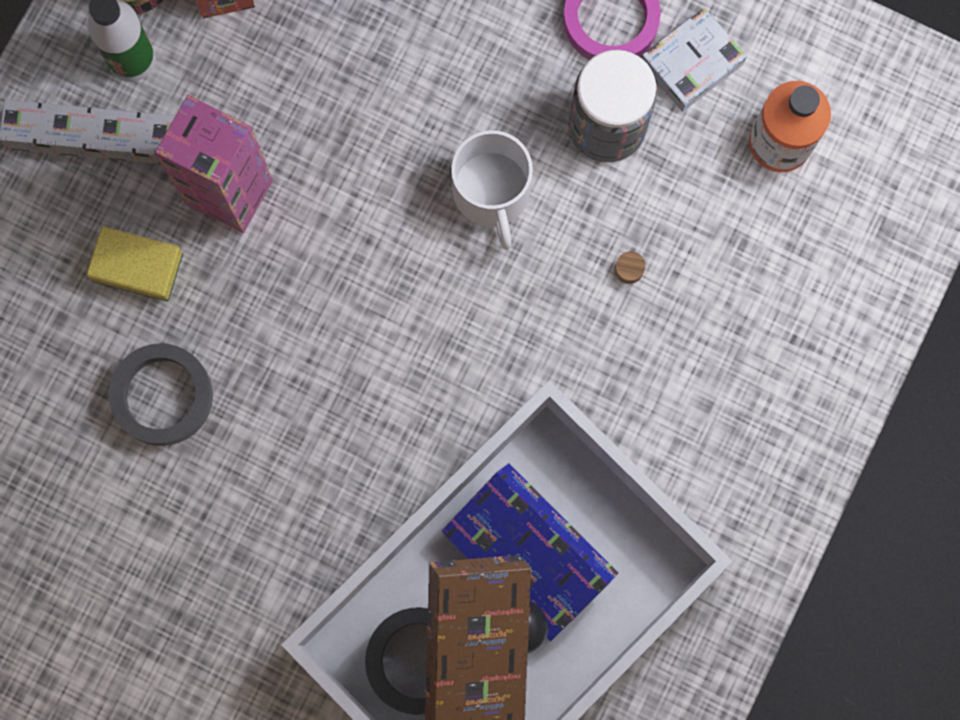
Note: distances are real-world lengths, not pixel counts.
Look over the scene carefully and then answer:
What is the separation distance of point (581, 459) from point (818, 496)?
0.829 feet

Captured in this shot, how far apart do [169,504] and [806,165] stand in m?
0.776

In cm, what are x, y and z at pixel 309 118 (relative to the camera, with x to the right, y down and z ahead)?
(-18.6, -26.4, 199.6)

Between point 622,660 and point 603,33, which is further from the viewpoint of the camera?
point 603,33

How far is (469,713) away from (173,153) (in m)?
0.617

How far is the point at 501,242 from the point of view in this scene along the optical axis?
1.942 m

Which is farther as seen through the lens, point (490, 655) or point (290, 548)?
point (290, 548)

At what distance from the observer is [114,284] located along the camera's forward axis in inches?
76.43

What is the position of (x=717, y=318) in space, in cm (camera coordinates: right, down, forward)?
(25.5, -4.4, 196.1)

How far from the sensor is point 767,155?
6.397 ft

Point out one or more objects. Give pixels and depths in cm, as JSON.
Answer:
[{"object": "mug", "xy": [492, 180], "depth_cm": 198.1}, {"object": "jar", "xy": [612, 106], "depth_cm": 185.8}]

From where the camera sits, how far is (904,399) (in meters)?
2.899

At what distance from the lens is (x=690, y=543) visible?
188.9 cm

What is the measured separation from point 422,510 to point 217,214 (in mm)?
388

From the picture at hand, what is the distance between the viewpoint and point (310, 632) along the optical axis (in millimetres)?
1830

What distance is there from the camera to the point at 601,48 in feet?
6.517

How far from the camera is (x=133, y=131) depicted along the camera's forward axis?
76.92 inches

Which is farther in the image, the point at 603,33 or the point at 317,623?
the point at 603,33
